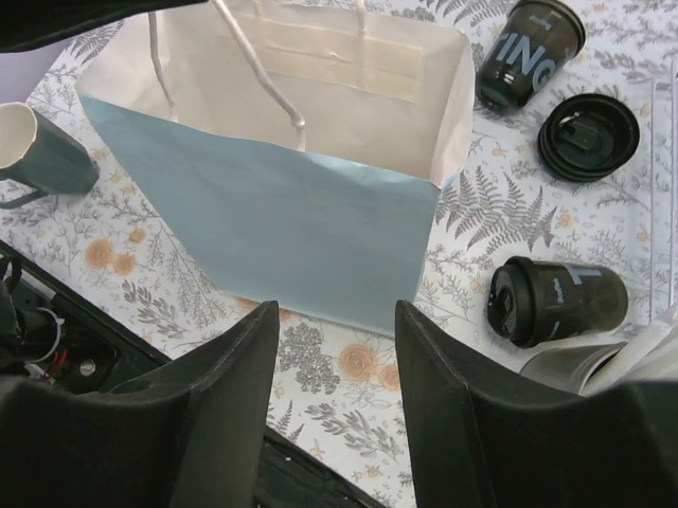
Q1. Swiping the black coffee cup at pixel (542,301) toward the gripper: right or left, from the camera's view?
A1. left

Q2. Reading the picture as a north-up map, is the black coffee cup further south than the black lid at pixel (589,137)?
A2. yes

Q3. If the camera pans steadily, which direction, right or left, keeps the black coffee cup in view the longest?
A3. right

